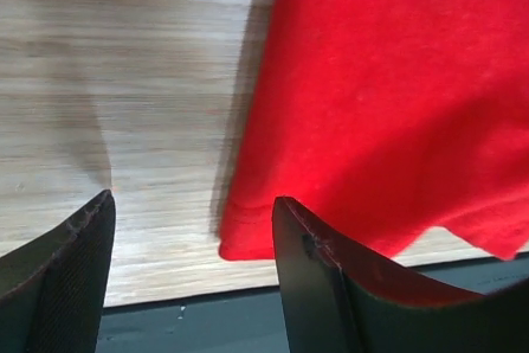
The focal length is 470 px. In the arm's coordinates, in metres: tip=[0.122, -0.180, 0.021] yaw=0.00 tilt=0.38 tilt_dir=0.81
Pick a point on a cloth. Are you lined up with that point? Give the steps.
Cloth: pixel (420, 92)
Going straight down, the gripper lands at: (185, 178)
Gap right in the image: about 0.082 m
Gap up in the image: about 0.026 m
Image right, in the arm's axes = (cos(yaw), sin(yaw)) = (cos(0.00), sin(0.00)) = (1.000, 0.000)
Image up, in the arm's axes = (-sin(yaw), cos(yaw)) = (0.000, 1.000)
Move = gap right * image right + gap up * image up = 0.082 * (1.000, 0.000) + 0.026 * (0.000, 1.000) = (0.082, 0.026) m
Target = tip + move = (0.122, -0.180) + (0.082, 0.026) = (0.204, -0.154) m
Length of the move = sqrt(0.082^2 + 0.026^2) = 0.086 m
Lined up (within 0.02 m)? 0.086 >= 0.02, so no
